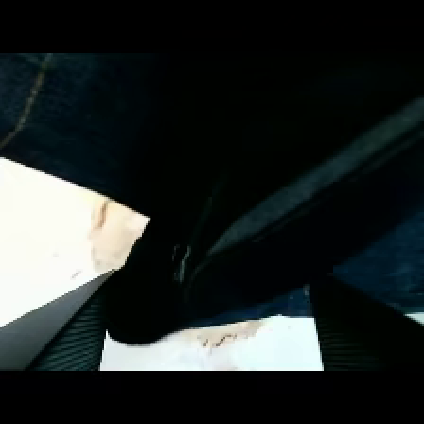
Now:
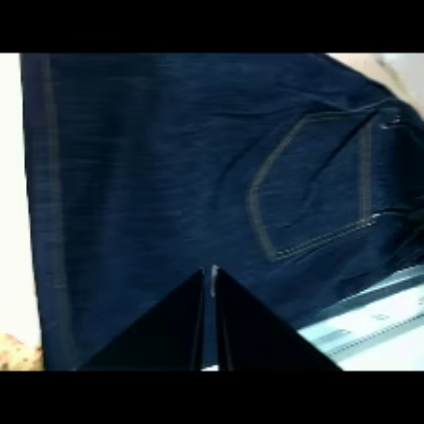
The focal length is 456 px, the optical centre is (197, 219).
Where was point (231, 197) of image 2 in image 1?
out of view
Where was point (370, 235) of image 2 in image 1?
out of view
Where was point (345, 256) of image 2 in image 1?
out of view
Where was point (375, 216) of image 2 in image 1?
out of view
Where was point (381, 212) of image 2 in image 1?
out of view
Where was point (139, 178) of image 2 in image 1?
out of view
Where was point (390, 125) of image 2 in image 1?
out of view
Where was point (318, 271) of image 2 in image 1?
out of view
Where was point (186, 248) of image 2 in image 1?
out of view
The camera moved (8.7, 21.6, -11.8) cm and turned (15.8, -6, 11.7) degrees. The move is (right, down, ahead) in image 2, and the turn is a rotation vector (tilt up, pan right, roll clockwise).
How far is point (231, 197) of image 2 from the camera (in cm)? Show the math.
Same point in image 1: out of view, so can't triangulate
Depth by eye ≈ 35.5 cm
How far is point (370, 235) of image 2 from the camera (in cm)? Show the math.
Same point in image 1: out of view, so can't triangulate
Depth by eye ≈ 43.8 cm
